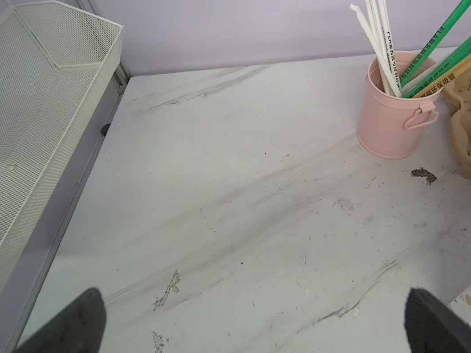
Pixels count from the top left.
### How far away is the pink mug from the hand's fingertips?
~358 millimeters

